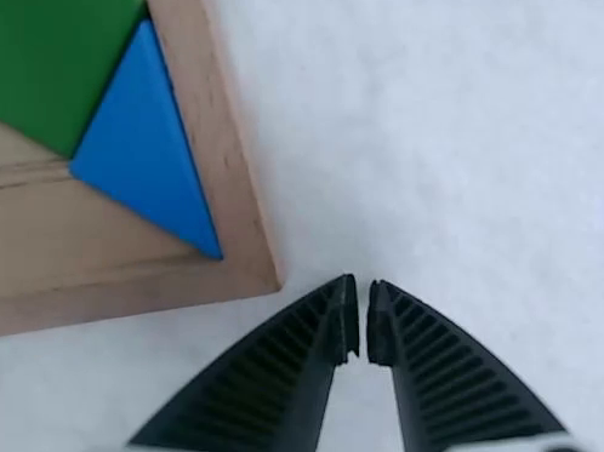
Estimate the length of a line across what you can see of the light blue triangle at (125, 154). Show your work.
Physical size ≈ 2.5 cm
Edges: (72, 171), (185, 137)
Size in pixels = sqrt((185 - 72)^2 + (171 - 137)^2) = 118 px
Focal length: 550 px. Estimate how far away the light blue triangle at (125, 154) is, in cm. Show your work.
Distance = focal length * physical size / size in pixels = 550 * 2.5 / 118 = 11.7 cm
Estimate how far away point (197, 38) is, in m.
0.102
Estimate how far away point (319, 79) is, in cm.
11.1
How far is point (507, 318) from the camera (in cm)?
13.1
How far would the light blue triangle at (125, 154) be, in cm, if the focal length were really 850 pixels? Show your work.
Distance = focal length * physical size / size in pixels = 850 * 2.5 / 118 = 18.0 cm
